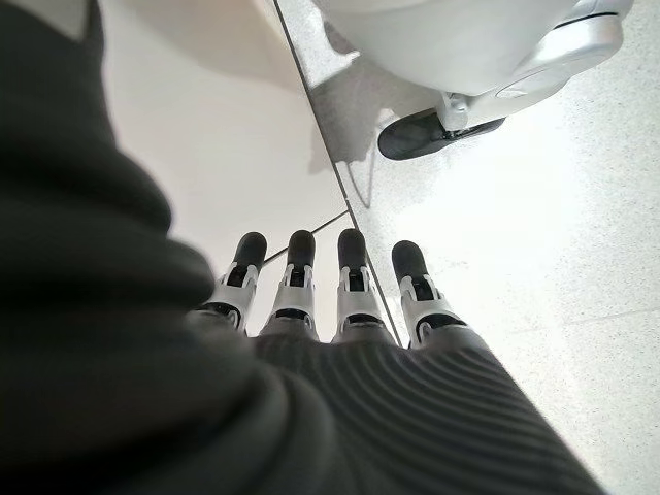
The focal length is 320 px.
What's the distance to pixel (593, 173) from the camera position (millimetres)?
487mm.
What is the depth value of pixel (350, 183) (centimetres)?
57.4cm.
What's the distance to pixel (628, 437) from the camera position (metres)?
0.504m.
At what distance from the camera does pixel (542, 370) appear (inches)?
20.9in.
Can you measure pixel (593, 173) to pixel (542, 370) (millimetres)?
312mm.
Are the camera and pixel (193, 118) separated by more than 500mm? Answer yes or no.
No.
